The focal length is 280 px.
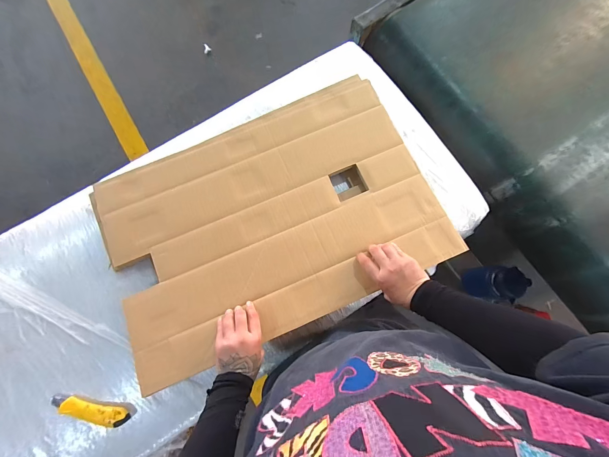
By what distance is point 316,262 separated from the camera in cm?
56.5

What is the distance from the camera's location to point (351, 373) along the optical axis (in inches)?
10.72

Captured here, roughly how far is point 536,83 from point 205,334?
1067 millimetres

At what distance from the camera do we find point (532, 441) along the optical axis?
160mm

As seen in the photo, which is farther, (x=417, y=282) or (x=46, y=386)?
(x=46, y=386)

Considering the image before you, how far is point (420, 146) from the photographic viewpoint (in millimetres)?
690

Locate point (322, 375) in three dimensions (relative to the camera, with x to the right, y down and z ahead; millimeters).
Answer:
(20, 164, 306)

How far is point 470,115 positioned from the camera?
74.8 cm

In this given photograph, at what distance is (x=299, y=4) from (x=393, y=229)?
1.62 m

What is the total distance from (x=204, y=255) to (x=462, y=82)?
33.21 inches

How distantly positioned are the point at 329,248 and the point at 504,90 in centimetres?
69.6

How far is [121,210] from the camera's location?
0.59m

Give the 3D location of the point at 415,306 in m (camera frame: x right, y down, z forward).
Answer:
(0.191, 0.135, 0.475)

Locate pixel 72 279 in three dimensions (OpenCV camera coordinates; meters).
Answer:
(-0.512, 0.112, 0.607)

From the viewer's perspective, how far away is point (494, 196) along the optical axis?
781 millimetres

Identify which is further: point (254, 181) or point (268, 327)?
point (254, 181)

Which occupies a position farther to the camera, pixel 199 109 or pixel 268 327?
pixel 199 109

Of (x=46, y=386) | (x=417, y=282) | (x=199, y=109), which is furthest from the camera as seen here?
(x=199, y=109)

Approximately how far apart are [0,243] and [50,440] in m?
0.45

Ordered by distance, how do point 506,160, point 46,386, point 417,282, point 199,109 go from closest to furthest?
point 417,282, point 46,386, point 506,160, point 199,109

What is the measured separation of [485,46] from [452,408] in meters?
0.98

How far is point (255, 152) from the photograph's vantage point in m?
0.63

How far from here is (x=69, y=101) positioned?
1474 mm
